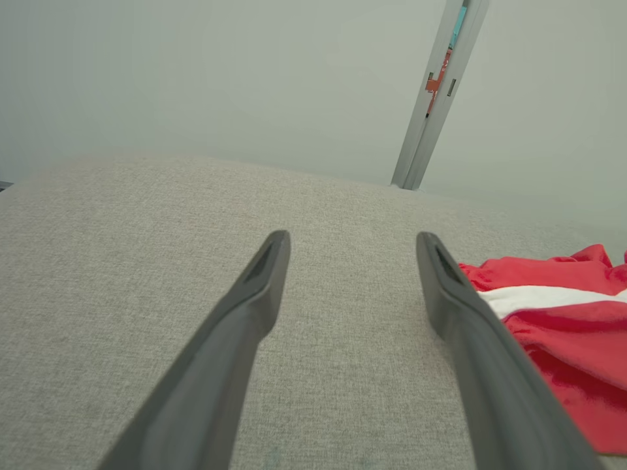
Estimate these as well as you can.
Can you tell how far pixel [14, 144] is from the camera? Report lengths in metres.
0.768
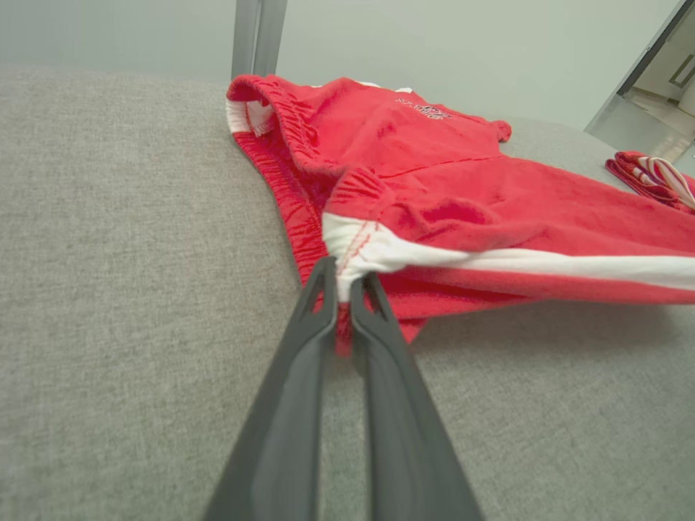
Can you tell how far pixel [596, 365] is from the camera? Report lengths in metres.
0.183
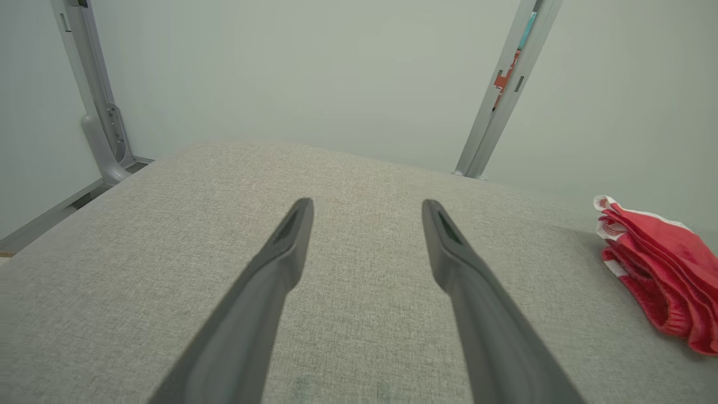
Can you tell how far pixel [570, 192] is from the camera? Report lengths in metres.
0.736
